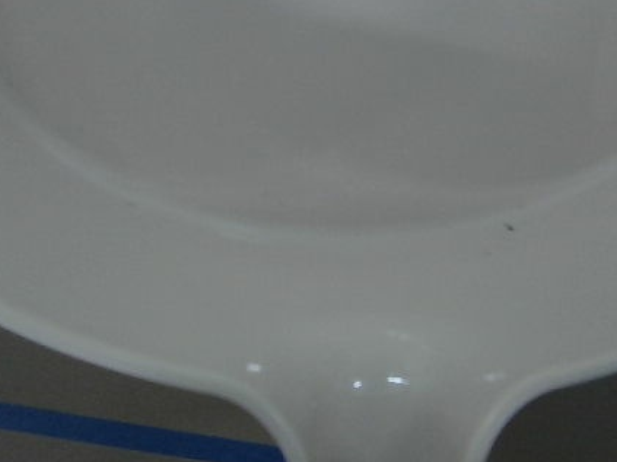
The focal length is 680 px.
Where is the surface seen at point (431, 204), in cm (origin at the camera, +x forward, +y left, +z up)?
(16.1, -2.9, 0.6)

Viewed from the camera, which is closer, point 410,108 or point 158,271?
point 158,271

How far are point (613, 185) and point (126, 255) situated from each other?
0.365ft

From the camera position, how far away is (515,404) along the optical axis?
121mm

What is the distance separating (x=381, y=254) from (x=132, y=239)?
0.178ft

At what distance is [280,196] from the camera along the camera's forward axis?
6.31 inches

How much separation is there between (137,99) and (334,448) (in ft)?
0.297

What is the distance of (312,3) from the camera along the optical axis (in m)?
0.159

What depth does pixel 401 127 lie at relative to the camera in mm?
163

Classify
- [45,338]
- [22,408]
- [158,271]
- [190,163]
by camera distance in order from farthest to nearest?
[22,408] → [190,163] → [158,271] → [45,338]

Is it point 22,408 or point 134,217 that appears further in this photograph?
point 22,408

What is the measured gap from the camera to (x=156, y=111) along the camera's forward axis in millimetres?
158

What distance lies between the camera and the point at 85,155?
0.156 meters

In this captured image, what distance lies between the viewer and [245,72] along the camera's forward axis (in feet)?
0.526

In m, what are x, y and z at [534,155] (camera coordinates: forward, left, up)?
(0.163, -0.055, 0.018)

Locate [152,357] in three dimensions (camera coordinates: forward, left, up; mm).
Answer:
(119, 27, -22)

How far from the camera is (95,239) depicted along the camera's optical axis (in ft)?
0.459

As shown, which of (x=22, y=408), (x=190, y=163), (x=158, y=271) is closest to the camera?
(x=158, y=271)

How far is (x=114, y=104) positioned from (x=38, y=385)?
0.454 feet

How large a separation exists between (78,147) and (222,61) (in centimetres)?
3.9

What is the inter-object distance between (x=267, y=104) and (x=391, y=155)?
0.106 feet

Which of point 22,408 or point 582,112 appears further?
point 22,408

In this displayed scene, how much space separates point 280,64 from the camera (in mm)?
161
